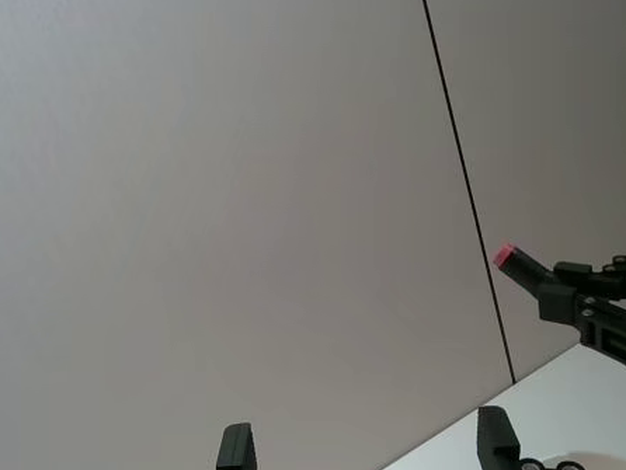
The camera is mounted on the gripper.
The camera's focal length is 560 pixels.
Operator: Check whether point [498, 166] lies at a greater depth than point [76, 28].
(a) Yes
(b) No
Robot: (a)
Operator: i need the depth for point [463, 87]
(a) 53.6 cm
(b) 12.2 cm
(c) 112.1 cm
(d) 25.6 cm
Robot: (a)
Operator: Next: point [265, 173] or point [47, 295], which is closer to the camera?
(a) point [47, 295]
(b) point [265, 173]
Robot: (a)
Operator: Point [291, 260] is how far from the camera?
(a) 47.1 cm
(b) 22.2 cm
Robot: (a)
Operator: Distance, point [265, 173] to point [47, 295]?
(a) 18.5 cm
(b) 12.5 cm
Robot: (a)
Operator: Can you estimate how far point [263, 201] is from point [76, 28]?
(a) 17.9 cm
(b) 11.7 cm
Robot: (a)
Operator: Quick one: depth of point [263, 201]?
(a) 28.9 cm
(b) 45.7 cm
Robot: (b)
